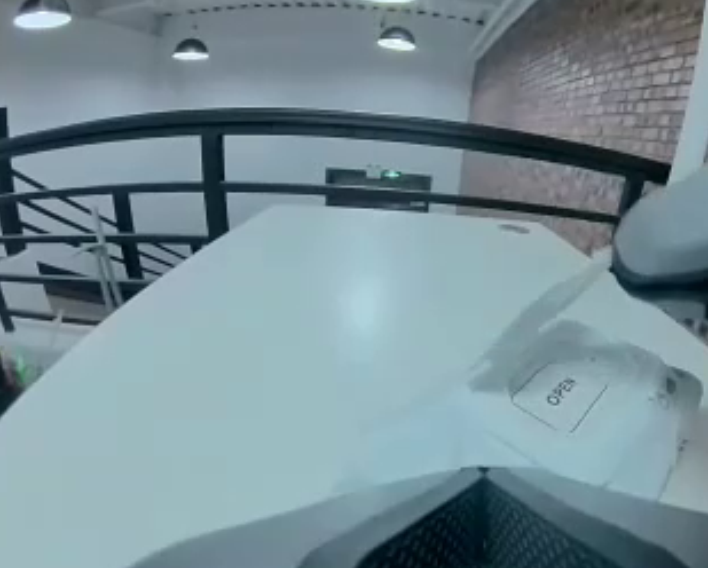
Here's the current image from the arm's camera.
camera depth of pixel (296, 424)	208 mm
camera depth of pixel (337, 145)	5882 mm
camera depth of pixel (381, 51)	5202 mm
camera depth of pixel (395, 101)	5490 mm
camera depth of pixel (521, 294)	368 mm
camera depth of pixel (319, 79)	5420 mm
